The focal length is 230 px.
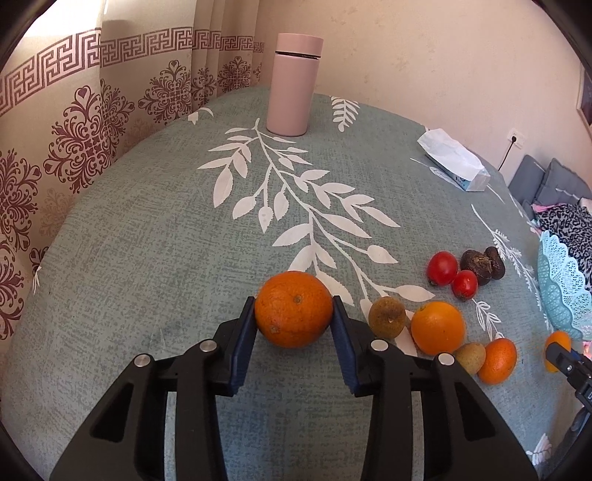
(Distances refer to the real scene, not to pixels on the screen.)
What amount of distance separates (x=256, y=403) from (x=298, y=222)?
0.456 feet

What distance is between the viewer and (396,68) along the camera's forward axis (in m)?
0.723

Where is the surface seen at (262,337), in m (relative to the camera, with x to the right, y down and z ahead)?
(-0.018, 0.053, 0.123)

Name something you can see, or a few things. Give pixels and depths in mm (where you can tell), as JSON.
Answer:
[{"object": "brown fruit", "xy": [387, 318], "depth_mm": 123}, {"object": "large rough orange", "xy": [293, 295], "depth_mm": 102}, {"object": "pink flask", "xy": [293, 83], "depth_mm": 252}, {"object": "mandarin", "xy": [497, 361]}]

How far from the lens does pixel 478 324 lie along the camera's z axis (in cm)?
14.5

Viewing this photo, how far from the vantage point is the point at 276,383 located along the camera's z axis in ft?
0.345

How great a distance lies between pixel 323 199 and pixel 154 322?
176 millimetres

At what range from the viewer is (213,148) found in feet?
0.782

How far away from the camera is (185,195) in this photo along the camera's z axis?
0.179 m

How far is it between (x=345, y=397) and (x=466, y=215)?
29.3 centimetres

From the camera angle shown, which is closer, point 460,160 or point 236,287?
point 236,287

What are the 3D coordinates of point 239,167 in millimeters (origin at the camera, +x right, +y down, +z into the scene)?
(-56, -80, 223)

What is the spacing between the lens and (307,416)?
9.5 centimetres

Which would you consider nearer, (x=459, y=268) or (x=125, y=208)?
(x=125, y=208)

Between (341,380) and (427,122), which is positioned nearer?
(341,380)

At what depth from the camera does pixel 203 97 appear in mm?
405

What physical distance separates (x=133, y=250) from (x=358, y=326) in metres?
0.151

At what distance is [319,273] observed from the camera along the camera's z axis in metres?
0.161
